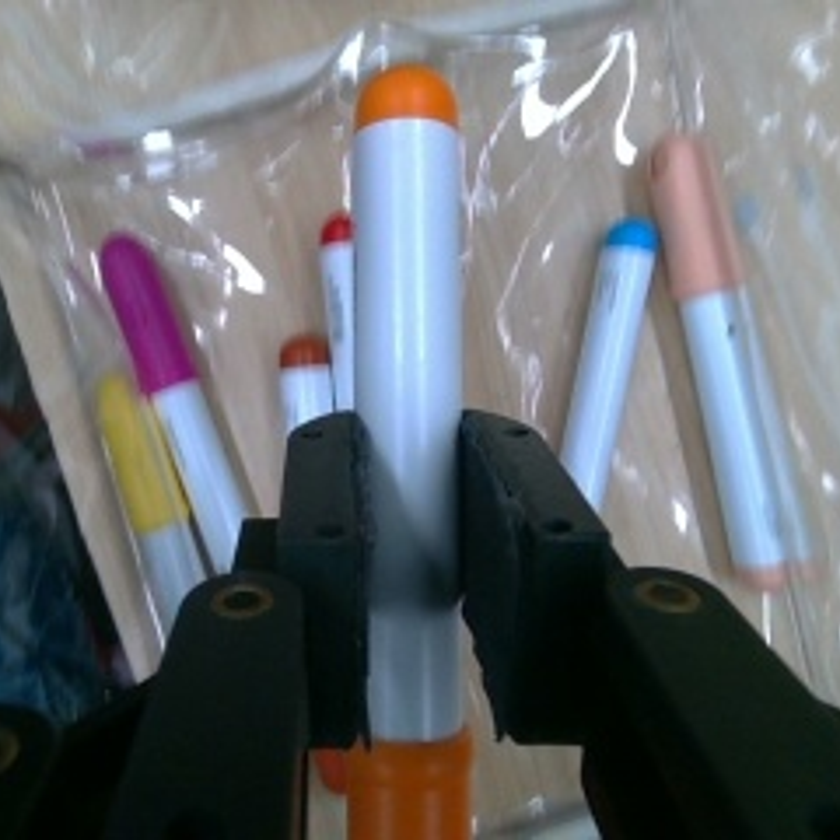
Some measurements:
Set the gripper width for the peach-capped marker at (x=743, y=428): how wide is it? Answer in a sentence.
In reality, the peach-capped marker at (x=743, y=428) is 1.9 centimetres wide.

